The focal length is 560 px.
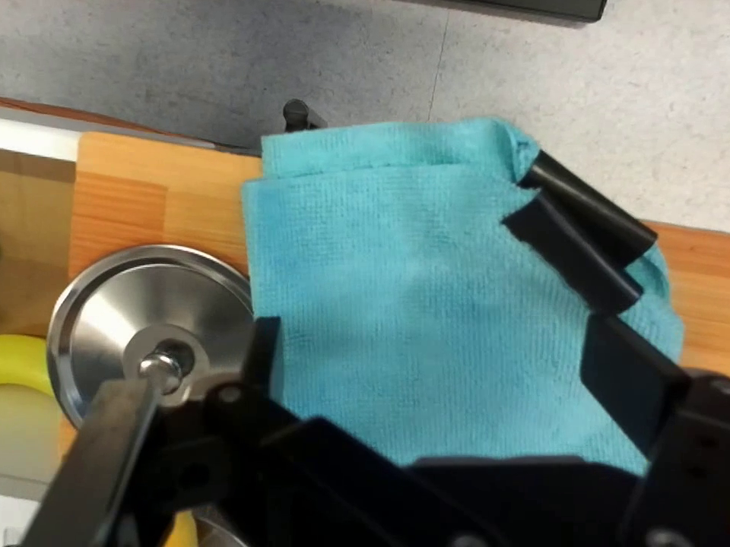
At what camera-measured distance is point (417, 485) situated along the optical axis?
0.078 metres

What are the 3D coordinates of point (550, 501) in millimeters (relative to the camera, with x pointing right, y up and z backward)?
(29, -35, -87)

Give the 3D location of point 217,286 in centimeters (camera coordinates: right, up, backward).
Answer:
(-6.0, -0.5, -22.6)

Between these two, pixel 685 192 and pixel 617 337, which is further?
pixel 685 192

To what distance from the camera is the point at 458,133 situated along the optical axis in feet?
0.718

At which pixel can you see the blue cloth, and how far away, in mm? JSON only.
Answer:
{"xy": [404, 303], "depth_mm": 224}

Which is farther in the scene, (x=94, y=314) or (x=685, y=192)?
(x=685, y=192)

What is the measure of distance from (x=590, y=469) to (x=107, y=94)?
880 millimetres

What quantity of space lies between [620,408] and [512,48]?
0.746 metres

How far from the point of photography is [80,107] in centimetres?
81.4

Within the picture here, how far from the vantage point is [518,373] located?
0.222m

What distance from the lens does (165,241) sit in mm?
230

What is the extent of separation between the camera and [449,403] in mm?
226

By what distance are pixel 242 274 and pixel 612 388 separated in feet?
0.468

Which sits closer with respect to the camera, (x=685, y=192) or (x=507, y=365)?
(x=507, y=365)

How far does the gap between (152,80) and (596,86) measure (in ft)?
2.081

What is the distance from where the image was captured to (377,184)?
8.82 inches

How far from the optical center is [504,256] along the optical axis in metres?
0.217
